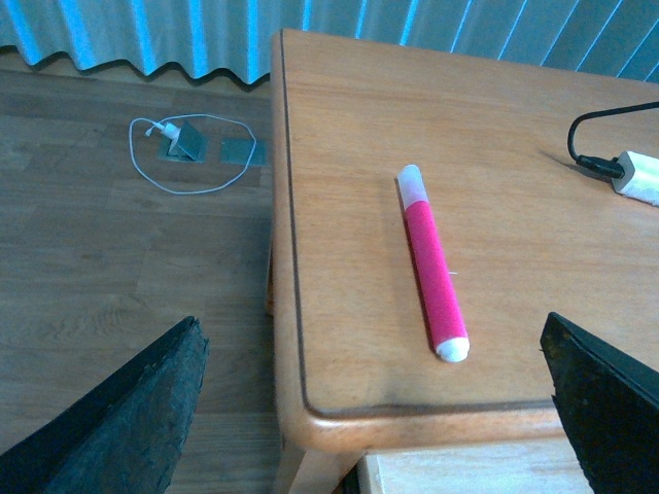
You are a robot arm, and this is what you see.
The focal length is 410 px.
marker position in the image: (x=432, y=262)
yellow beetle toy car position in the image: not in view
